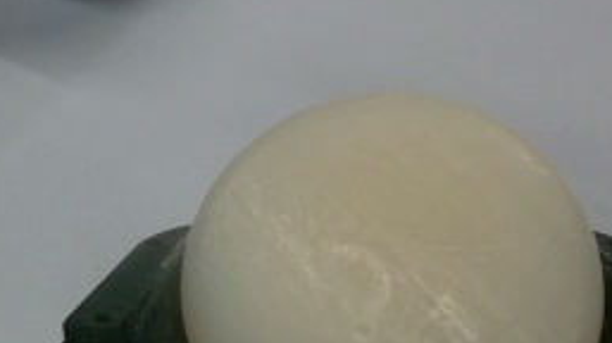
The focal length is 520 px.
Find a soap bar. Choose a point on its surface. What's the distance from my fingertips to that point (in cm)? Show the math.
Where the fingertips would meet: at (378, 263), depth: about 11.2 cm
Soap bar: at (391, 265), depth: about 7.1 cm
Ahead = object depth - fingertip depth = 7.1 - 11.2 = -4.1 cm
Right of the fingertips: about -0.1 cm
Down from the fingertips: about -0.2 cm
Distance = sqrt(ahead^2 + right^2 + down^2) = sqrt((-4.1)^2 + (-0.1)^2 + (-0.2)^2) = 4.1 cm
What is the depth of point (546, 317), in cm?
7.1
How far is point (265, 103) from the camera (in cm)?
16.7
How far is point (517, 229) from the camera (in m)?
0.07
